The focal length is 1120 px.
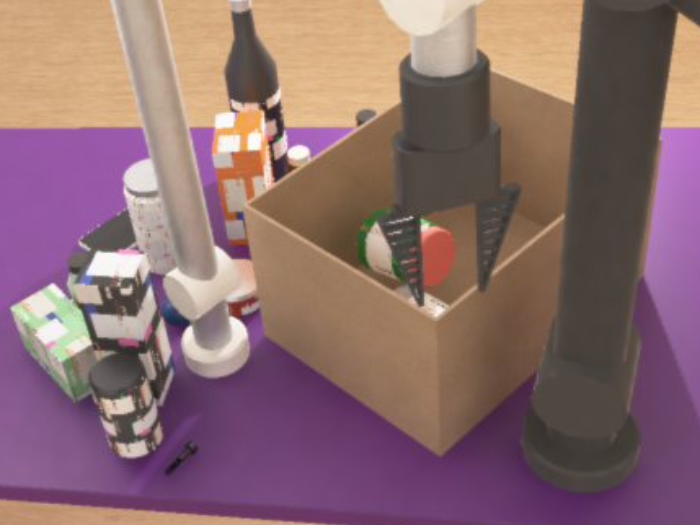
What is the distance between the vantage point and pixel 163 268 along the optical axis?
5.104 ft

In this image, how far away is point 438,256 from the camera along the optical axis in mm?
1406

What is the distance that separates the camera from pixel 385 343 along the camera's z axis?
1.254 m

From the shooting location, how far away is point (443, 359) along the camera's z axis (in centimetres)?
120.4

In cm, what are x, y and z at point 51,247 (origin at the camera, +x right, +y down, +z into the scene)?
(-44.1, -2.3, 163.7)

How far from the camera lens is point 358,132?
4.654ft

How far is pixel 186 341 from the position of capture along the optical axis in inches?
55.94

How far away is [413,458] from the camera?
51.31 inches

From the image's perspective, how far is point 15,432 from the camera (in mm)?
1371

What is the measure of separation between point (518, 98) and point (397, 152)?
24.81 inches

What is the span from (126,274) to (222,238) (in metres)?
0.363

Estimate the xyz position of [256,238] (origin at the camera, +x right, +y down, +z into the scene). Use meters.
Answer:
(-0.111, -0.028, 1.341)

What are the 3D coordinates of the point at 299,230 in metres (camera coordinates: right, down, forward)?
(-0.064, -0.040, 1.418)

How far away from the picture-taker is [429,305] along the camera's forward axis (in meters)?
1.379
